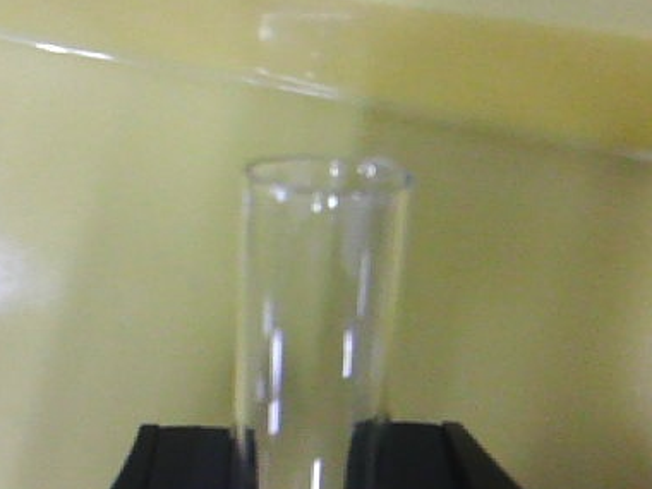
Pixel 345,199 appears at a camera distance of 5.3 inches.
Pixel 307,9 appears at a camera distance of 6.2 inches.
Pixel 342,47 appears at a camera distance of 6.5 inches.
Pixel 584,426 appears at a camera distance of 6.0 inches.
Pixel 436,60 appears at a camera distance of 6.2 inches.
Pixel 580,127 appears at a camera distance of 6.1 inches.
